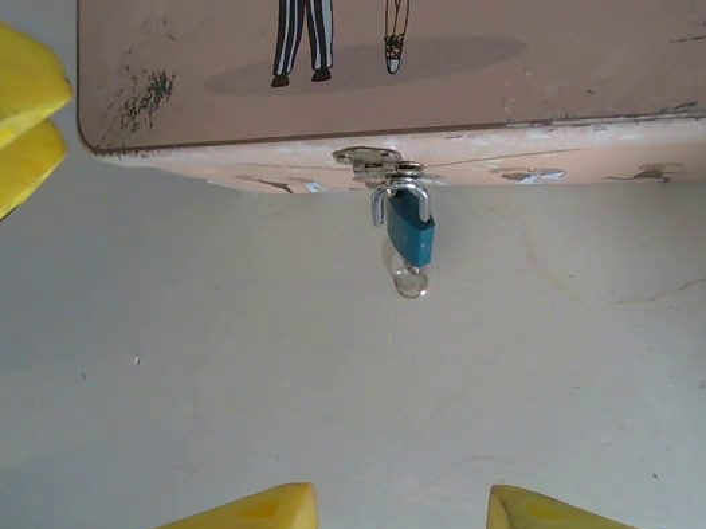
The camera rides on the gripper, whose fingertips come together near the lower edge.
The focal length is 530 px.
gripper-frame in-plane fingertip move to the padlock @ <408, 232>: Right 0.00 m, up 0.01 m.
the metal hasp @ <375, 161> offset from gripper (L/R): Left 0.01 m.
axial distance tip to the metal hasp @ <375, 161>: 0.11 m.
